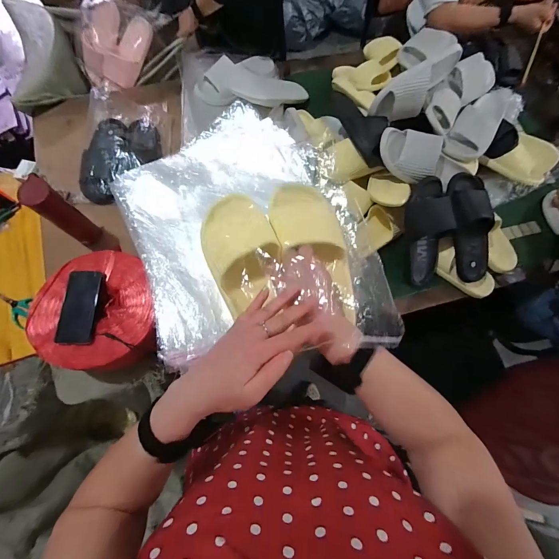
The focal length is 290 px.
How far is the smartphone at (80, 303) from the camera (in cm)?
64.6
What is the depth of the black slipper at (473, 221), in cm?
78.3
